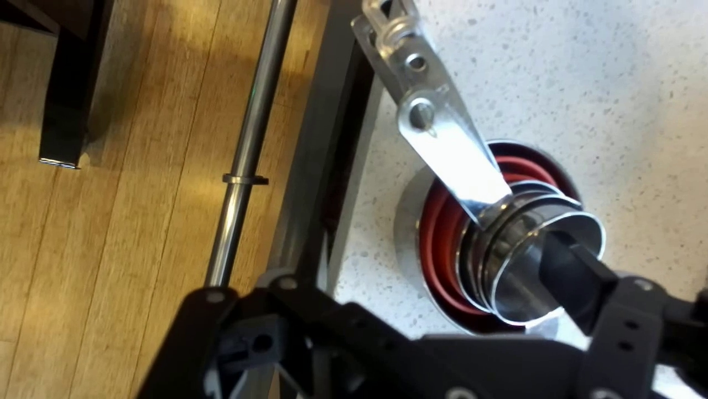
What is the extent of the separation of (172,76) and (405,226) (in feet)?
3.205

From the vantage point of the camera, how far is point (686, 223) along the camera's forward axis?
25.4 cm

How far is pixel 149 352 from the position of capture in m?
1.031

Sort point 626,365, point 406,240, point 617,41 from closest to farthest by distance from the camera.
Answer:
point 626,365 → point 406,240 → point 617,41

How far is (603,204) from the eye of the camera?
24.1cm

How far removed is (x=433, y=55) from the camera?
0.143 m

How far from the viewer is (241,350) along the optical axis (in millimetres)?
112

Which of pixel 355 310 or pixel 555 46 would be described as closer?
pixel 355 310

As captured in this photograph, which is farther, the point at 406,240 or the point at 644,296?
the point at 406,240

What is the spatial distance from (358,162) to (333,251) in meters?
0.051

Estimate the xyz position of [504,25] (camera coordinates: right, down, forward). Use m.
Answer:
(0.080, -0.095, 0.220)

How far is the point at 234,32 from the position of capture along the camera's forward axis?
102.4 centimetres

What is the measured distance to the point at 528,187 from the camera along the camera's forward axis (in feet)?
0.541

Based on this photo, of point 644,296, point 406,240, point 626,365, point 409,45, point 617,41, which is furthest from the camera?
point 617,41

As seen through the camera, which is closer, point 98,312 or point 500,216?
point 500,216

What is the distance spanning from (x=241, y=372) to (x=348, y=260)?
10.1cm

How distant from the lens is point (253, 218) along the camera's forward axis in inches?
41.86

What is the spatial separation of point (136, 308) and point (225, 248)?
91.7cm

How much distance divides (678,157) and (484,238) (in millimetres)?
179

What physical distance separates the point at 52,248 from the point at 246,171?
38.20 inches

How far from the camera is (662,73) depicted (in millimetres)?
243

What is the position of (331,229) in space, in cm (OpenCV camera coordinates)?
(-1.5, 1.7, 24.5)

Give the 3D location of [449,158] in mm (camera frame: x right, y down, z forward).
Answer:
(34, -15, 148)
